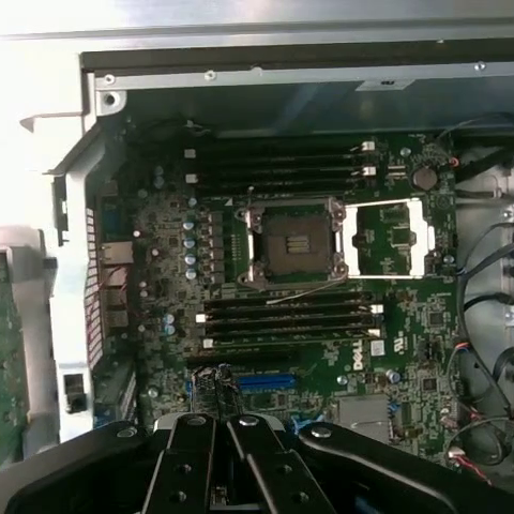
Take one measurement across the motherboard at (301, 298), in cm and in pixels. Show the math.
Real size ~ 30.5 cm
Opposite edges: (99, 300), (454, 297)
Size in pixels = sqrt((454 - 99)**2 + (300 - 297)**2) = 355 px
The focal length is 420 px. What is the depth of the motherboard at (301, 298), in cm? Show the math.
Depth = focal length * real size / size in pixels = 420 * 30.5 / 355 = 36.1 cm
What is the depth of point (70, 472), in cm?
8.6
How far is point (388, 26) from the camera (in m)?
0.371
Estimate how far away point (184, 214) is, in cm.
35.7
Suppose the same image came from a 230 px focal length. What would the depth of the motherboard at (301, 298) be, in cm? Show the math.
Depth = focal length * real size / size in pixels = 230 * 30.5 / 355 = 19.8 cm
